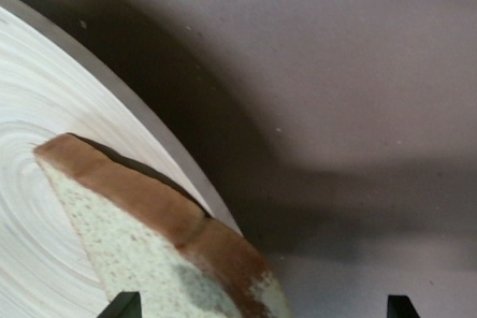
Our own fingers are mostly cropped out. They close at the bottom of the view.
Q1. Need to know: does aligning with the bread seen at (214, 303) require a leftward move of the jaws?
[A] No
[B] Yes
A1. B

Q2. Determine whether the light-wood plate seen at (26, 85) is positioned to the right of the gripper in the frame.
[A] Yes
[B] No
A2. B

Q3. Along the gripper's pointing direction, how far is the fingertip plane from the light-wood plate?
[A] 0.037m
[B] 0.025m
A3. A

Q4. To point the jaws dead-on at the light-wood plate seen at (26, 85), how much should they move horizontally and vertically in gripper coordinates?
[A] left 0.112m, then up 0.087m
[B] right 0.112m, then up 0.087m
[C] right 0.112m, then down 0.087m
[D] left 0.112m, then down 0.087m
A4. A

